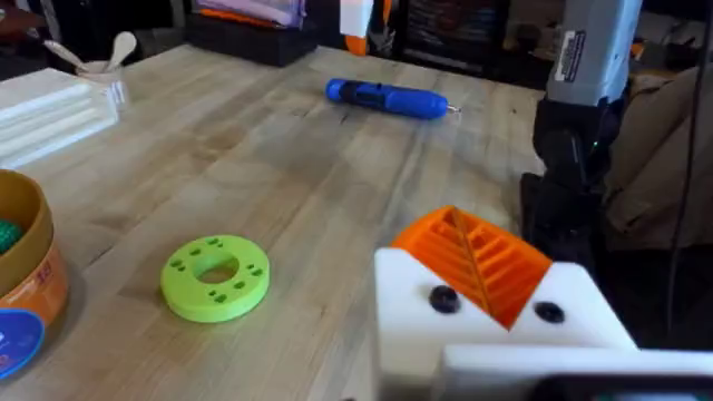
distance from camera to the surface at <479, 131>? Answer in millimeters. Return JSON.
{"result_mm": 673}

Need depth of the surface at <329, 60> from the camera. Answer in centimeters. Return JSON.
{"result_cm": 88.7}

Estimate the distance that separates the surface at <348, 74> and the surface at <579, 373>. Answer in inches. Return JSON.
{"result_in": 31.8}

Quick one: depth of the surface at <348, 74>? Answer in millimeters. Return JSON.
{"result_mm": 828}

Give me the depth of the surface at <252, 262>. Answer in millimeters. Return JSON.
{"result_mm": 358}

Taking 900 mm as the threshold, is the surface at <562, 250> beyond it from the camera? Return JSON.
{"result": false}

